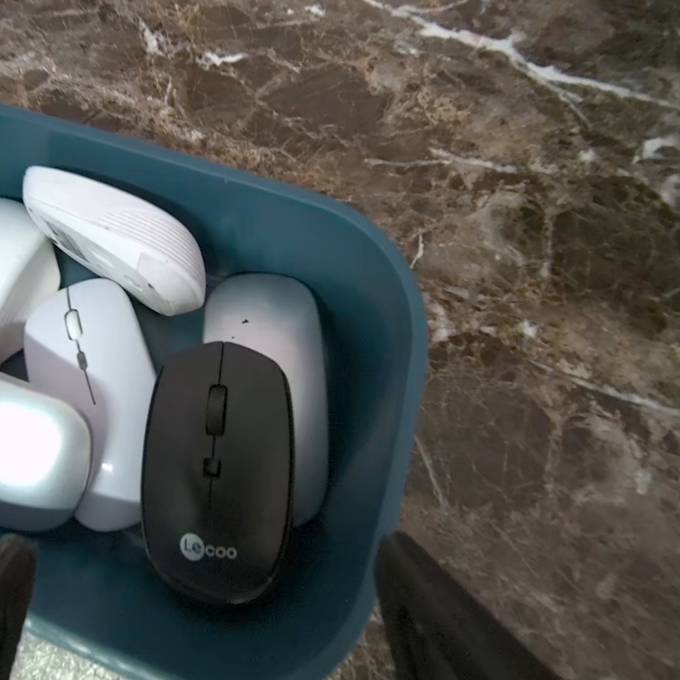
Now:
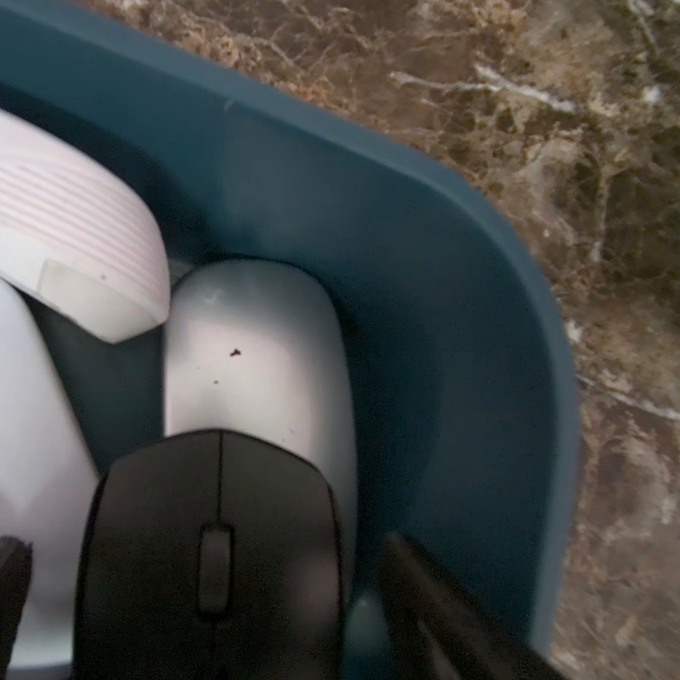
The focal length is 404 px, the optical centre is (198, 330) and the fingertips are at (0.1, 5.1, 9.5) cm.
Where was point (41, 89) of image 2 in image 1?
[143, 182]
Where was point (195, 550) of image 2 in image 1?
[206, 398]
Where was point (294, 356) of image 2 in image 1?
[284, 326]
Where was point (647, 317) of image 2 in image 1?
[601, 319]
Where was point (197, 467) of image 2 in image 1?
[209, 358]
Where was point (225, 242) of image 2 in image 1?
[246, 264]
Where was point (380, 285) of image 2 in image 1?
[338, 282]
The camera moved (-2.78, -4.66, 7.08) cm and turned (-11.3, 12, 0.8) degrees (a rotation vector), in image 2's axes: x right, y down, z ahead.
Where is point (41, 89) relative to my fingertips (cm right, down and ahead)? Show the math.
In image 1: (143, 182)
Lens distortion: small, but non-square pixels can throw off triangulation
Depth ~ 8.4 cm
Right of the camera ~ -3.2 cm
Down from the camera ~ -4.7 cm
From the fingertips = (right, down, depth) - fingertips = (-3.2, -4.7, 8.4) - (0.1, 5.1, 9.5) = (-3.3, -9.8, -1.1) cm
If I closed now, would that point be between the fingertips? no
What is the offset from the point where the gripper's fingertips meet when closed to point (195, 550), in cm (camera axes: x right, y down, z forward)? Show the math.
In image 1: (206, 398)
Lens distortion: small
Without the rotation = (206, 398) rotated by (11.3, -12, -0.8) degrees = (121, 318)
Parallax in y = 318 - 550 = -232 px
Pixels from centre = 318 - 330 = -12 px
Depth = (focal length * move down - pixels from centre * move ahead) / parallax = (404 * (-4.66) - (-12) * 7.08) / (-232) = (-1882.64 - (-84.96)) / (-232) = -1797.68 / (-232) = 7.7 cm
Right of the camera ~ -0.1 cm
Down from the camera ~ 3.9 cm
From the fingertips = (right, down, depth) - fingertips = (-0.1, 3.9, 7.7) - (0.1, 5.1, 9.5) = (-0.2, -1.2, -1.8) cm
If I closed now, would that point be between the fingertips? maybe
